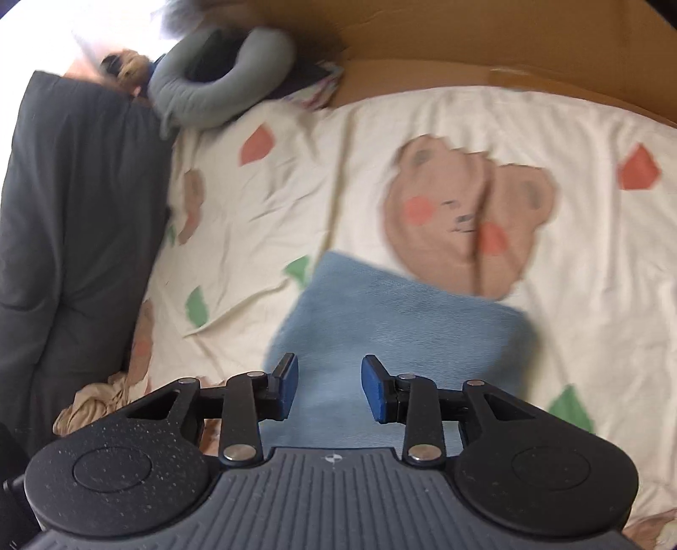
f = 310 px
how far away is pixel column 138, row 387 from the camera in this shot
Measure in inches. 22.6 in
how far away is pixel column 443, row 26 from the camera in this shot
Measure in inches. 13.4 in
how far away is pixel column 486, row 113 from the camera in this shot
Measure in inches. 13.1 in
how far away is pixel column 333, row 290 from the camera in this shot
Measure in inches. 12.8 in
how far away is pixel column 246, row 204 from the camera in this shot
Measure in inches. 19.2 in
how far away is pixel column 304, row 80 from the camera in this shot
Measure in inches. 19.6 in
